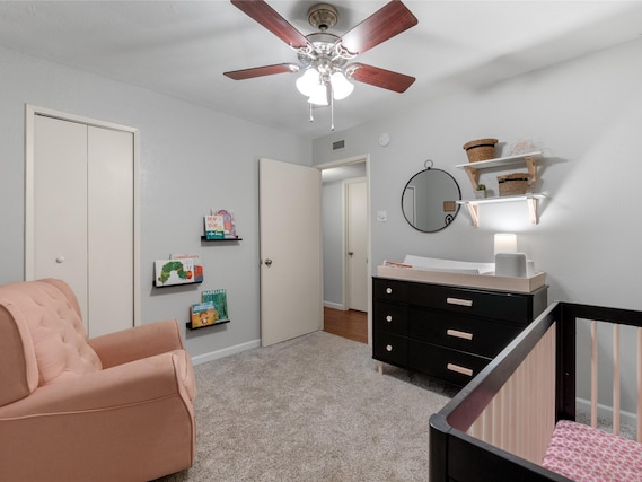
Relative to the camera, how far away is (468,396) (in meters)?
0.62

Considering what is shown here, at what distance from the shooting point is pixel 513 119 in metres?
2.30

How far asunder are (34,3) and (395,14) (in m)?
1.84

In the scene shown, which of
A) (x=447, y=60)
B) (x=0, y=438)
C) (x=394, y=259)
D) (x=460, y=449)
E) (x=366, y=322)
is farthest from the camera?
(x=366, y=322)

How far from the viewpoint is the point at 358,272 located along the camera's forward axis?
493cm

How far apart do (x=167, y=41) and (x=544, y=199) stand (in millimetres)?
2666

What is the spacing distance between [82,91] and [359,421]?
2980 mm

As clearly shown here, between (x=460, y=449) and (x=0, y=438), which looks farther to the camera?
(x=0, y=438)

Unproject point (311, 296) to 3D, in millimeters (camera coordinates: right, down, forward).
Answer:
(-100, 659, 3799)

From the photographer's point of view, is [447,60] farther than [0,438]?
Yes

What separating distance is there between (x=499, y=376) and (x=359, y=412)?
1562 mm

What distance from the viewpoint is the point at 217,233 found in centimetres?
303

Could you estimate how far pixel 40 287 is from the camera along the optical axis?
1673 millimetres

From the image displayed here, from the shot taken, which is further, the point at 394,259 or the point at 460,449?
the point at 394,259

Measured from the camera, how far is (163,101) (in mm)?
2765

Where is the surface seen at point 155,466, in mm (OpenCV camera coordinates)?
(-724, 990, 1433)

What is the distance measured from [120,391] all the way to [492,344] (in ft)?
6.62

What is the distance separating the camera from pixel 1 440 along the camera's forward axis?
1310mm

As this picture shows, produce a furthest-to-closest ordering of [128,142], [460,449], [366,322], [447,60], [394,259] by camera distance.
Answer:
[366,322] > [394,259] > [128,142] > [447,60] > [460,449]

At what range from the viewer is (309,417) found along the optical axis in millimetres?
2049

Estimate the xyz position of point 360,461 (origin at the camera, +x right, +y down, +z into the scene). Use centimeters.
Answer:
(21, 114, 164)

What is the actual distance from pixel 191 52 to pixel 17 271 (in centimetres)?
179

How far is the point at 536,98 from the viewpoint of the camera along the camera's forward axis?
7.20ft
